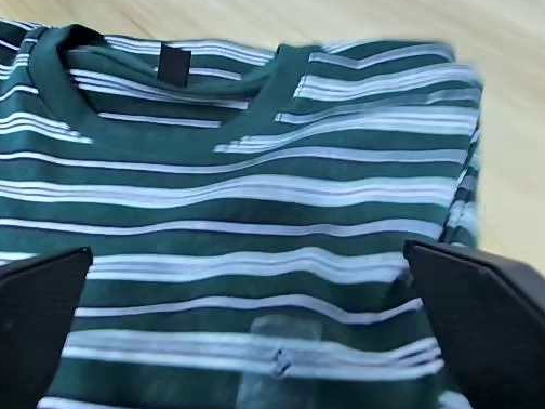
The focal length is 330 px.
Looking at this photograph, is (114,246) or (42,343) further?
(114,246)

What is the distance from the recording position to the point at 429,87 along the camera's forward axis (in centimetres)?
17.0

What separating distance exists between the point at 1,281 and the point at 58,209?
0.328 feet

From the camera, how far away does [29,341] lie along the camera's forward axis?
6.8 cm

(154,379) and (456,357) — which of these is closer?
(456,357)

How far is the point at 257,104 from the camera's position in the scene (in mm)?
171

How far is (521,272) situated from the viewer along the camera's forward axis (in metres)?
0.065

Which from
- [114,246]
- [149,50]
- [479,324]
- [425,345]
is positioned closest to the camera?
[479,324]

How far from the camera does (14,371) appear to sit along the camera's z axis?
0.063 metres

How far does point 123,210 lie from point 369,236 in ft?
0.344

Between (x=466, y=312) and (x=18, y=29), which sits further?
(x=18, y=29)

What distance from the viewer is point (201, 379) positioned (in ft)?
0.326

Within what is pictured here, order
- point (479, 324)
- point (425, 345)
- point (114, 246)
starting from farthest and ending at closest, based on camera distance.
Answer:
1. point (114, 246)
2. point (425, 345)
3. point (479, 324)

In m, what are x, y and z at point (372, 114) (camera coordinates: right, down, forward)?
(0.048, -0.043, 0.162)

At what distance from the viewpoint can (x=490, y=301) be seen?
0.215 feet

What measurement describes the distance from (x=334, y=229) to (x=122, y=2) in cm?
21.7

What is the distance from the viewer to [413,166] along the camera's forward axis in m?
0.147

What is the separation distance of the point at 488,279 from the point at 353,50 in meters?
0.158

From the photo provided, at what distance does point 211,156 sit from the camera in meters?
0.149

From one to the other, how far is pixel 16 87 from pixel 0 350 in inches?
6.86

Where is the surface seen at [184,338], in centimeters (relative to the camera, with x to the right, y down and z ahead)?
(-3.0, 4.5, 10.8)

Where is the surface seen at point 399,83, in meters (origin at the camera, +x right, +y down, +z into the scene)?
(0.065, -0.062, 0.173)

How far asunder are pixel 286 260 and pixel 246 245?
1.7cm
